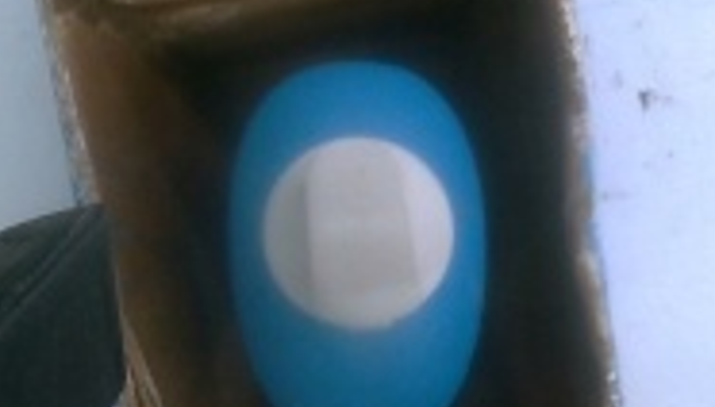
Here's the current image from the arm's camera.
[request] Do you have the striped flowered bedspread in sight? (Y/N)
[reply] N
[request] Estimate the depth separation of pixel (593, 17) relative to pixel (144, 316). Answer in inches.
[reply] 5.9
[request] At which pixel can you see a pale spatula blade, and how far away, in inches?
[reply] Not in frame
[request] Find the box. Give the pixel, then the depth in inches.
[reply] (567, 113), 6.6 in
[request] Let me know the depth of pixel (678, 274). Answer in inches.
[reply] 13.3
[request] Does this frame include the bottle? (Y/N)
[reply] Y
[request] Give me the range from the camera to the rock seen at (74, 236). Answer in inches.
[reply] No rock in view
